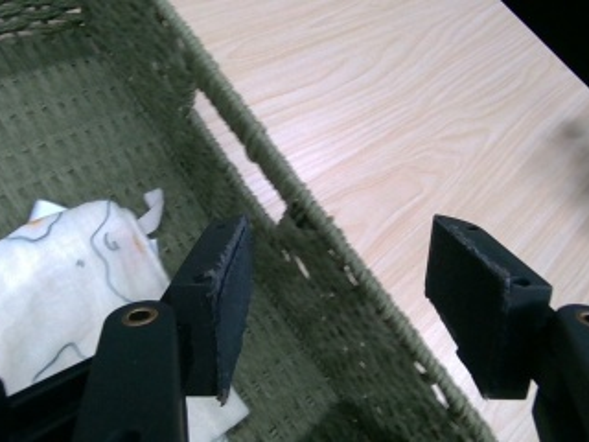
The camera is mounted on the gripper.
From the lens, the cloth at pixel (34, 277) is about 20 cm away.
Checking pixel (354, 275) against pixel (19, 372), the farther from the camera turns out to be pixel (19, 372).
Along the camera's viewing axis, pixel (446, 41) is 45 cm out.
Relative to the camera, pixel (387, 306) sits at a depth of 15 cm.
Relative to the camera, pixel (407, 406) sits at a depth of 18 cm.
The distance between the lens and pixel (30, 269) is 20 cm.
